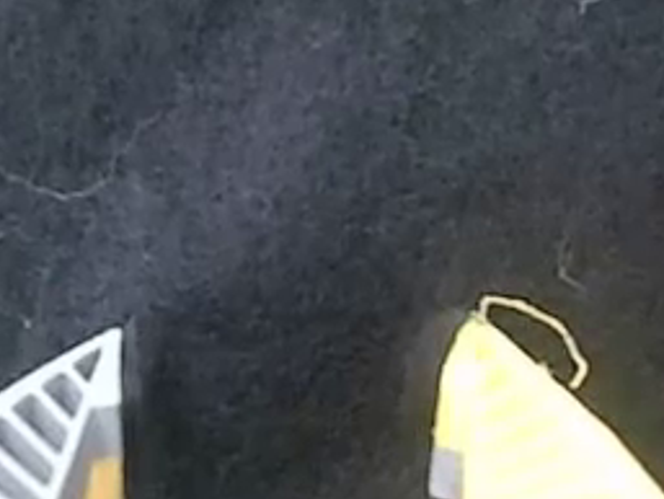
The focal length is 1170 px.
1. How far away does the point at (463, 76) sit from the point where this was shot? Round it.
About 5in.
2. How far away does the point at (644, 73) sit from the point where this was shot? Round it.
About 5in.
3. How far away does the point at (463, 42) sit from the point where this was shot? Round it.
About 5in.
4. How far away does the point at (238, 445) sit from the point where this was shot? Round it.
About 5in.
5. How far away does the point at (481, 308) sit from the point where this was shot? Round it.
About 5in.
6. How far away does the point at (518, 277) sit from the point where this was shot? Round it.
About 5in.
